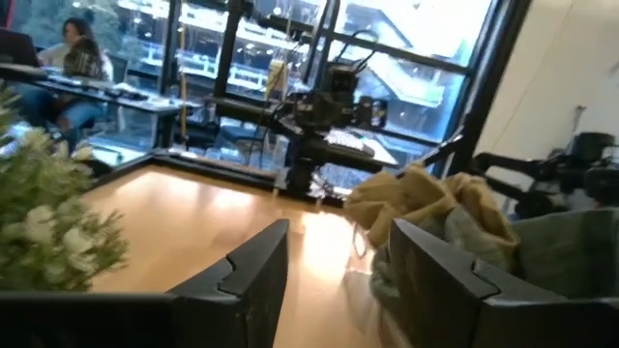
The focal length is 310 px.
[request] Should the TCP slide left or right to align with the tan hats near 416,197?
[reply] right
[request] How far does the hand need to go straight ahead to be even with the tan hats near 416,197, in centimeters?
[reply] 26.4 centimeters
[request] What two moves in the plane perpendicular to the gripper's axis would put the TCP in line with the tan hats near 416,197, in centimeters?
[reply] right by 11.9 centimeters, then down by 10.3 centimeters
